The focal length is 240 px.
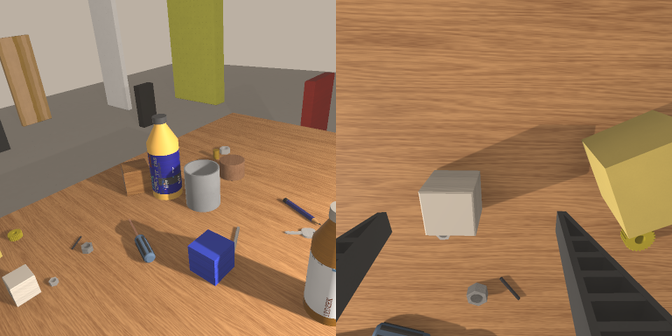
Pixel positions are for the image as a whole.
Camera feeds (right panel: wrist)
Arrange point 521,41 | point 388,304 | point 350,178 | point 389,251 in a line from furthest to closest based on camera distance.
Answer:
point 388,304, point 389,251, point 350,178, point 521,41

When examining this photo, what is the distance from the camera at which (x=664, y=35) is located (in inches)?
6.01

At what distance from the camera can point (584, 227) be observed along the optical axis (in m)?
0.217

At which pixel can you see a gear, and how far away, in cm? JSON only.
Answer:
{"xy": [638, 240], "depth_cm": 21.1}

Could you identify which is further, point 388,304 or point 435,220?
point 388,304

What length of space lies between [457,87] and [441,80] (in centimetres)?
1.2

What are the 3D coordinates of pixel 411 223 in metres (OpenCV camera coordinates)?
(-0.083, 0.050, 0.223)

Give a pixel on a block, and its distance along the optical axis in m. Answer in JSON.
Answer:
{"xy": [451, 203], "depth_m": 0.169}

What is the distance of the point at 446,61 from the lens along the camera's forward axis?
167 mm

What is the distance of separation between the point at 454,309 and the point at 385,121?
0.691 ft

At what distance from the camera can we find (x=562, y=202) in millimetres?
207

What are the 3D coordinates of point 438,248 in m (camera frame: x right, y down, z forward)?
(-0.062, 0.077, 0.234)

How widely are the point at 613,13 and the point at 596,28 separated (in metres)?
0.013

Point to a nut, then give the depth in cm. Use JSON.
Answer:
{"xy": [476, 297], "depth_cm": 25.3}

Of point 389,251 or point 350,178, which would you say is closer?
point 350,178

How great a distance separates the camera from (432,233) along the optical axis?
0.180m

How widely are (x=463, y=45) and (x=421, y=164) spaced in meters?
0.095

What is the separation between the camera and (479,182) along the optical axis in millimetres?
193

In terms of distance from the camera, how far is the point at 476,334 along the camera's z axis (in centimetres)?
28.5

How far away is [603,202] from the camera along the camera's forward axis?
205mm
